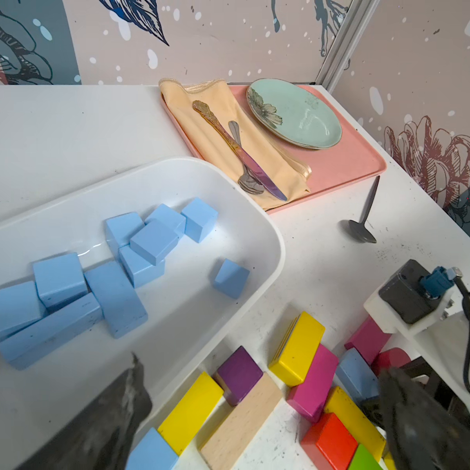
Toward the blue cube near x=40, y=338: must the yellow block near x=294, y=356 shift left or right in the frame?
left
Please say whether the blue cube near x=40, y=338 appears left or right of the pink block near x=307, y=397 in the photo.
left
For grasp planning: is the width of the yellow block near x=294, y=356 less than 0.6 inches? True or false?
false
